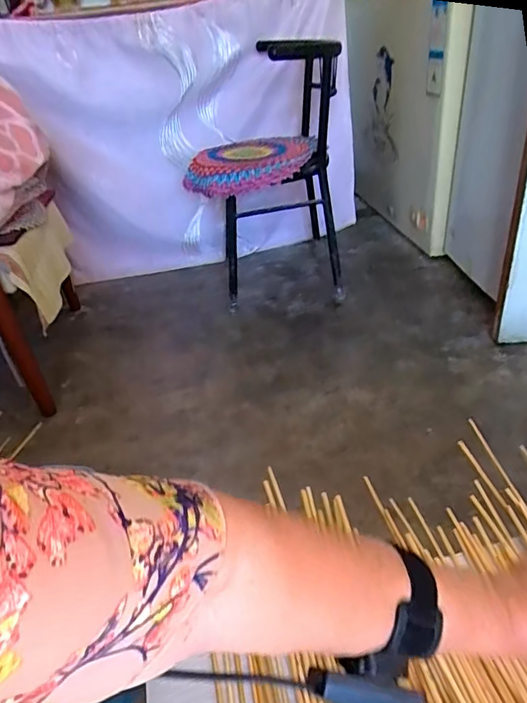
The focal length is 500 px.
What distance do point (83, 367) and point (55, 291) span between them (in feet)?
0.904

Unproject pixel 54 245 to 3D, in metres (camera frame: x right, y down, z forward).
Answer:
(-0.504, -0.255, 1.208)

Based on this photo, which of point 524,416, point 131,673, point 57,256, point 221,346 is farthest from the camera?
point 221,346

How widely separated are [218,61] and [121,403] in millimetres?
1482

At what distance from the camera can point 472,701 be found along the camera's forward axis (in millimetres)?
377

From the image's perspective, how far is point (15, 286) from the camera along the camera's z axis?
1.052 meters

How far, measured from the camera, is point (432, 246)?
1.773 meters

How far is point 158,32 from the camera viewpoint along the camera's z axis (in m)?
1.789

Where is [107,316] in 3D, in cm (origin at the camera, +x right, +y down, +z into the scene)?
(-50.2, -11.2, 162.0)

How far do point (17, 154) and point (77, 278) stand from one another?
79.0 cm

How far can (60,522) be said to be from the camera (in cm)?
19.5

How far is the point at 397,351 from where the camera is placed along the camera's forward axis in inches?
52.39

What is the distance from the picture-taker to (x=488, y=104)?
148.5 centimetres

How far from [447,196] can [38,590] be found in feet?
5.984

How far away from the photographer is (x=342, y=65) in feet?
5.291

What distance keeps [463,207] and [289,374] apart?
3.007 ft

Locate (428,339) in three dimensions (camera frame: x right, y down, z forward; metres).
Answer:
(0.449, -0.031, 1.364)

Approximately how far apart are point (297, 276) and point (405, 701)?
1516 mm

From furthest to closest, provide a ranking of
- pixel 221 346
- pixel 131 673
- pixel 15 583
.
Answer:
pixel 221 346 > pixel 131 673 > pixel 15 583

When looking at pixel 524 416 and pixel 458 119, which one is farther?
pixel 458 119

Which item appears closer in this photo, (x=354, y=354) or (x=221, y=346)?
(x=354, y=354)

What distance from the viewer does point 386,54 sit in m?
1.915

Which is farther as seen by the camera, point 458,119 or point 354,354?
point 458,119
